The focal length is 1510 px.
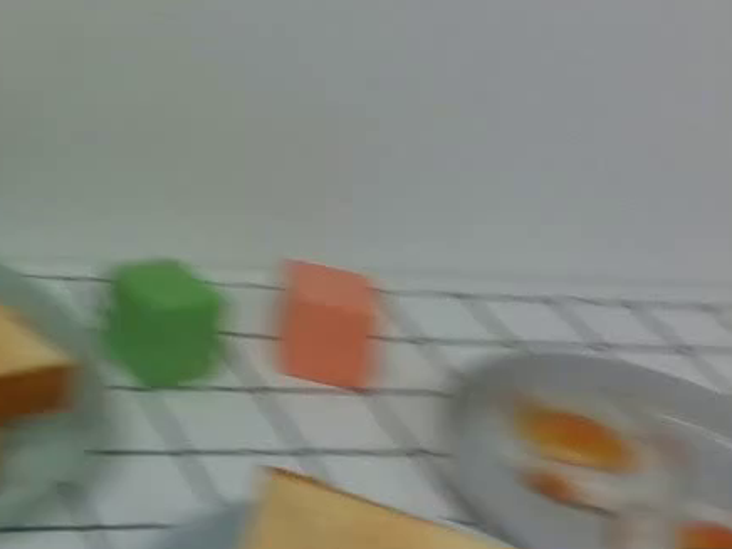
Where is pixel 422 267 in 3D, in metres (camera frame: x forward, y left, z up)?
(0.720, -0.026, 0.003)

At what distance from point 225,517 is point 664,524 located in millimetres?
182

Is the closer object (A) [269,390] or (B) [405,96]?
(A) [269,390]

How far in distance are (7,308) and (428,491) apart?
168 millimetres

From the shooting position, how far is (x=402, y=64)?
658mm

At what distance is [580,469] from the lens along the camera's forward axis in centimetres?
58.2

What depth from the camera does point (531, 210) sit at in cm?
73.2

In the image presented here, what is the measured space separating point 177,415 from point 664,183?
315mm

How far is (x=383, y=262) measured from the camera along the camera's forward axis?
27.90 inches

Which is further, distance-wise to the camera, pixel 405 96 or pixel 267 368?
pixel 405 96

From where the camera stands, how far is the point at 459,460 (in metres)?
0.56

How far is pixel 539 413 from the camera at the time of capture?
0.61m

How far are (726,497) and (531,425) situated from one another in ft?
0.26

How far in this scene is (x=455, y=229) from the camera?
2.355ft

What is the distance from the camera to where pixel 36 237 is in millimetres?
621

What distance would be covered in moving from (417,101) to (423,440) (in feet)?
0.54

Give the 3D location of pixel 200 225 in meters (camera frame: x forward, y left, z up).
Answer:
(0.654, 0.071, 0.021)

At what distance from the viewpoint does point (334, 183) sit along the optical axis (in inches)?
26.53

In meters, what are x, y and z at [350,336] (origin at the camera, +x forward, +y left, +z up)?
(0.594, 0.006, -0.024)

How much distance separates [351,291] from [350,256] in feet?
0.32
